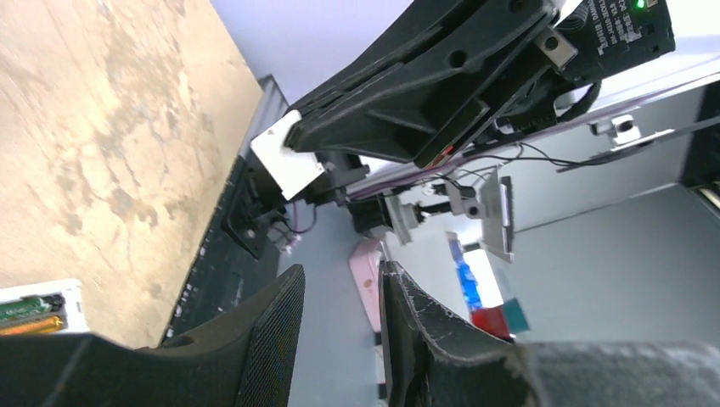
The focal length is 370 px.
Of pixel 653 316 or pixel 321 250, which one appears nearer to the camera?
pixel 321 250

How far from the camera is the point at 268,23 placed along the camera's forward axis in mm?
625

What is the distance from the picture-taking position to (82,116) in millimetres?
282

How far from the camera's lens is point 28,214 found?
0.23m

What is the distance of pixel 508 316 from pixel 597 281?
784 millimetres

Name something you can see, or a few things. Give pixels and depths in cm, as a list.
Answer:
- batteries (30, 316): 19.2 cm
- thin white cover (287, 158): 16.4 cm

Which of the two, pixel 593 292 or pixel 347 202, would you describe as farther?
pixel 593 292

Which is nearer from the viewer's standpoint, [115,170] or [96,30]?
[115,170]

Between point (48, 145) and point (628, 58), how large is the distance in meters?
0.38

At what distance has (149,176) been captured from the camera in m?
0.33

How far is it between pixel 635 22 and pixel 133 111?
38.9 cm

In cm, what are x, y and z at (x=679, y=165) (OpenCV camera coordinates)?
(255.8, -33.3, 293.8)

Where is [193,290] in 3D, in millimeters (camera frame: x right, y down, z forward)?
(-161, 78, 338)

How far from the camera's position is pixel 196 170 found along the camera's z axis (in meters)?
0.40

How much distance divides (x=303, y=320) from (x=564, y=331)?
272.9 cm

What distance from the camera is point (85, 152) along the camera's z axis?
0.28m

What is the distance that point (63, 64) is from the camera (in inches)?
11.00

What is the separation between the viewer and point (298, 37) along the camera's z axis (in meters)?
0.65
